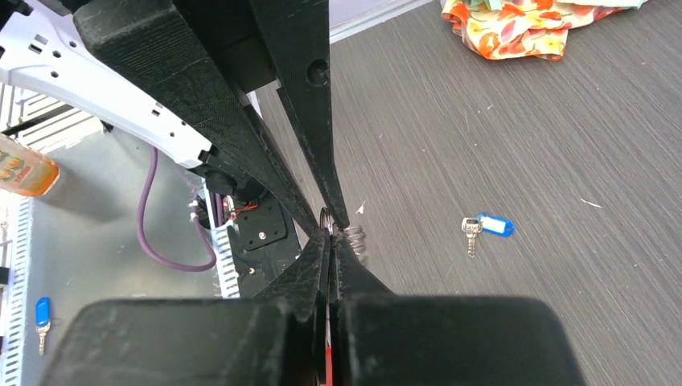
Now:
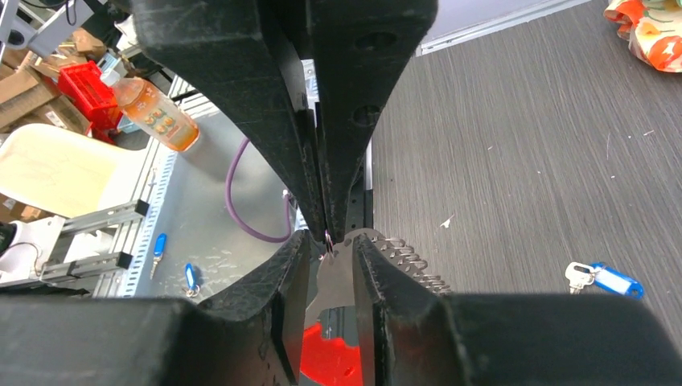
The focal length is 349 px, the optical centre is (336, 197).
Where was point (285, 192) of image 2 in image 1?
[194, 214]
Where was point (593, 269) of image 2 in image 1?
[479, 220]
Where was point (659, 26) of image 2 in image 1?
[480, 24]
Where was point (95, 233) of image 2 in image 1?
out of view
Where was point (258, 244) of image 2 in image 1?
[178, 277]
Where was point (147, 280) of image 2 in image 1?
[37, 357]
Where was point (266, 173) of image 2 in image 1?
[162, 200]
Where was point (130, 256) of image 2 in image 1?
[1, 337]
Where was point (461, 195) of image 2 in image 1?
[367, 182]
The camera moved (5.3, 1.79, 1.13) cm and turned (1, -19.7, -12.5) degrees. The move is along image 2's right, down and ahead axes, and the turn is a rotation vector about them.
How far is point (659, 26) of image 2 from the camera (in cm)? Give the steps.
In image 1: (480, 24)
Lens distortion: small
With the camera's turn undone = (480, 24) rotated by (-1, 19.7, 12.5) degrees = (696, 46)
Shift in x = 696 - 659 = 37 px
Pixels from centre = 696 - 336 = 360 px
Depth = (focal length * move right - pixels from centre * move ahead) / shift = (349 * 5.3 - 360 * 1.13) / 37 = (1849.7 - 406.8) / 37 = 1442.9 / 37 = 39.0 cm
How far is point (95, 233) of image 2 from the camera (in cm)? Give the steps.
In image 1: out of view, so can't triangulate
Depth ~ 77.9 cm
